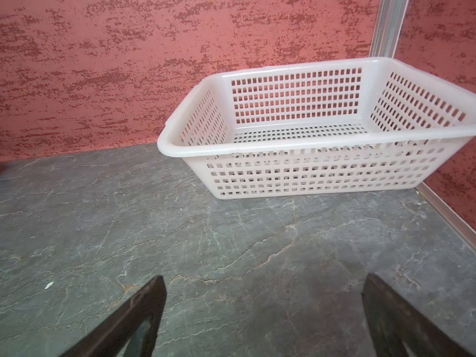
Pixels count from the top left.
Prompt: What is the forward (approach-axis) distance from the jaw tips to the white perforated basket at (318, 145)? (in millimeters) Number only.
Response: 112

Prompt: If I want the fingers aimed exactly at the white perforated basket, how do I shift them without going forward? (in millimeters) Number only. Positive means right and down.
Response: [+55, -27]

